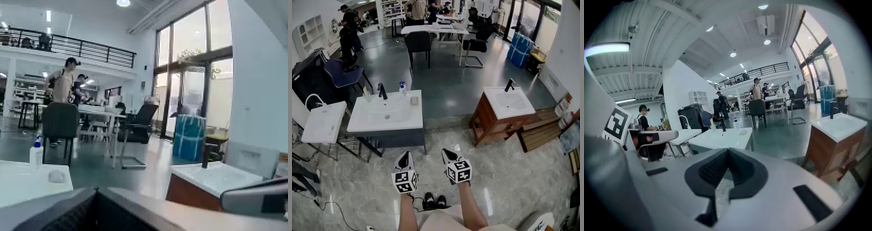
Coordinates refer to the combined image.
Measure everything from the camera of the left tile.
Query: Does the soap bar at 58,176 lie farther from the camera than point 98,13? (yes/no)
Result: No
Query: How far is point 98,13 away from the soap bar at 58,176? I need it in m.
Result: 6.67 m
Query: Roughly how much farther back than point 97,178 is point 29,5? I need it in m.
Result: 2.49 m
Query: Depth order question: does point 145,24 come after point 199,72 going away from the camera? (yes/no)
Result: Yes
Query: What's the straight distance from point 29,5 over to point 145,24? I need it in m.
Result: 4.54 m
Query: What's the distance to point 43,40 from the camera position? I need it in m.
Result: 4.74 m
